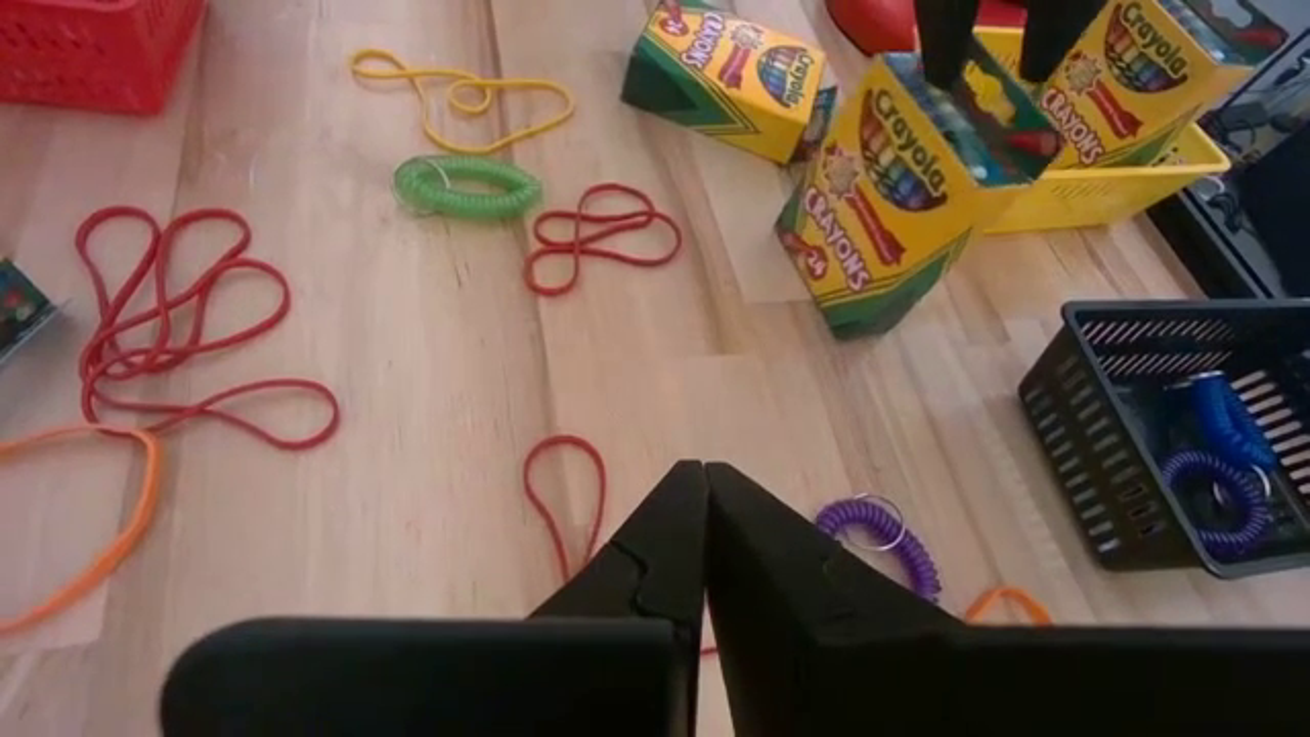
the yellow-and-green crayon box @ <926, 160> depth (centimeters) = 23.8
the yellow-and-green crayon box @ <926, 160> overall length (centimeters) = 11.3
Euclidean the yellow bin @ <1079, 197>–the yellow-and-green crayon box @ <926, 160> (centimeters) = 16.5
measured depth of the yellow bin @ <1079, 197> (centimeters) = 34.4
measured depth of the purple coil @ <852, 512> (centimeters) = 25.4
